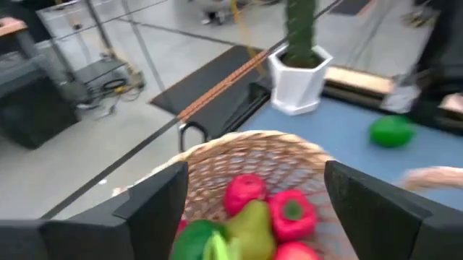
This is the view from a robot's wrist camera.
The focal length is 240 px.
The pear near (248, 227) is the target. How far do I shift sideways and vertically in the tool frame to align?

right by 10 mm, down by 179 mm

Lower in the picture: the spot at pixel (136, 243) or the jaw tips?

the spot at pixel (136, 243)

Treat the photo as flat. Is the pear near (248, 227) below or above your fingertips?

below

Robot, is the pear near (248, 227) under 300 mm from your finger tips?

yes

